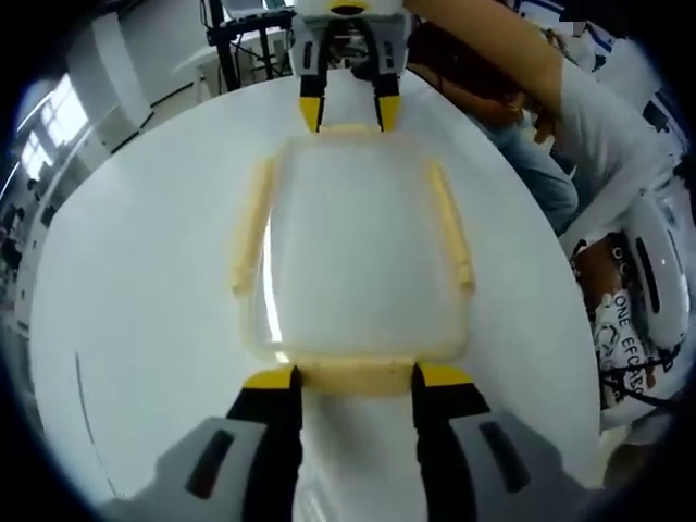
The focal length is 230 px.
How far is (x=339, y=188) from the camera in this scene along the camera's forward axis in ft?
0.59

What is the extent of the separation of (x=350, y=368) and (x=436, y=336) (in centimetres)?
5.7

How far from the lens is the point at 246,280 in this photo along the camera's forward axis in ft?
0.47

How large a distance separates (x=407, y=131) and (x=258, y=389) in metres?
0.26

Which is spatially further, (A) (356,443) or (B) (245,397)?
(A) (356,443)

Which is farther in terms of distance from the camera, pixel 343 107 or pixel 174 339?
pixel 343 107

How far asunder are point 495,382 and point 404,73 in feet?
1.58

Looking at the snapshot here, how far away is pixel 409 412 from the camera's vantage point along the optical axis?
0.11 metres

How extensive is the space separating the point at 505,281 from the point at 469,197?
80 millimetres

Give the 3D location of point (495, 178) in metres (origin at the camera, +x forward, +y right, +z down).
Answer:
(0.193, 0.147, -0.084)

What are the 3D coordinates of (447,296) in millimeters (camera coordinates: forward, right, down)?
(141, 62, 24)

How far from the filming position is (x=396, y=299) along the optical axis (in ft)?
0.46

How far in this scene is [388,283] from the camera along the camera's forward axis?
0.14m

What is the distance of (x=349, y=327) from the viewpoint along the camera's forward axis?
13.3 centimetres

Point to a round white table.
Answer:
[131, 305]

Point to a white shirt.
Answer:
(609,141)

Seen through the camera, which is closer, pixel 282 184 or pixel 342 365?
pixel 342 365

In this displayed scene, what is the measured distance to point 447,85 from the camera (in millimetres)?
534

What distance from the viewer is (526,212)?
17.6cm
